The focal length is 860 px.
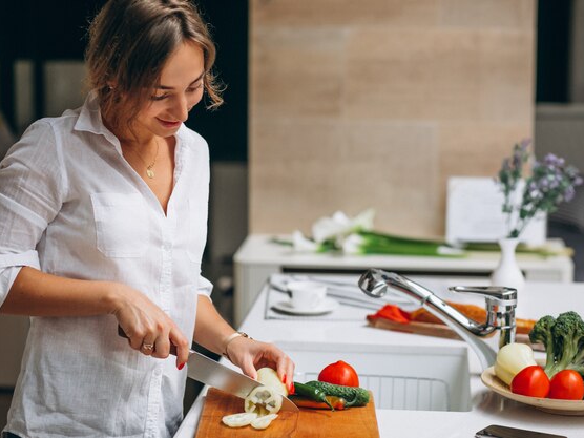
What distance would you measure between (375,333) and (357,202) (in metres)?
1.45

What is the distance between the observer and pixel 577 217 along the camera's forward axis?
186 inches

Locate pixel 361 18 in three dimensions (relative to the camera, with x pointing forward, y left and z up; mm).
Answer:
(3383, -273, 785)

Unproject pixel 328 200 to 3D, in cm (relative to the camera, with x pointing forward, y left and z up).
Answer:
(346, -14, 8)

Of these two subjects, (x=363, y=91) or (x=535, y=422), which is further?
(x=363, y=91)

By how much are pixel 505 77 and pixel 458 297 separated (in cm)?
132

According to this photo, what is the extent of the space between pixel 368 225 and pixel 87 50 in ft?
6.19

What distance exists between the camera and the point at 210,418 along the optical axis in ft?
4.55

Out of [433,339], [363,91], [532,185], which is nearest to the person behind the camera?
[433,339]

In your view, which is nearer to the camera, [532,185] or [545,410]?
[545,410]

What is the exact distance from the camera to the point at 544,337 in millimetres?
1565

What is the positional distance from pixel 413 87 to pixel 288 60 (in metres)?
0.50

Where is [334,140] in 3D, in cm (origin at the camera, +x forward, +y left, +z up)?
(343, -17, 31)

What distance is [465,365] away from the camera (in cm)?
187

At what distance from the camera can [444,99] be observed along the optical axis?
339cm

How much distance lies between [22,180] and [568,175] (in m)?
1.63

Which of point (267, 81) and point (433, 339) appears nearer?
point (433, 339)

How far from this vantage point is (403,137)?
3406mm

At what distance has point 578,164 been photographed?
5566mm

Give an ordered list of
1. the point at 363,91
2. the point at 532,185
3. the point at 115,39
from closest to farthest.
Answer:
the point at 115,39 → the point at 532,185 → the point at 363,91

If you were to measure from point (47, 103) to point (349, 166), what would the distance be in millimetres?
3086

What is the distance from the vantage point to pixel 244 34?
231 inches

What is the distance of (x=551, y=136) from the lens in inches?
219
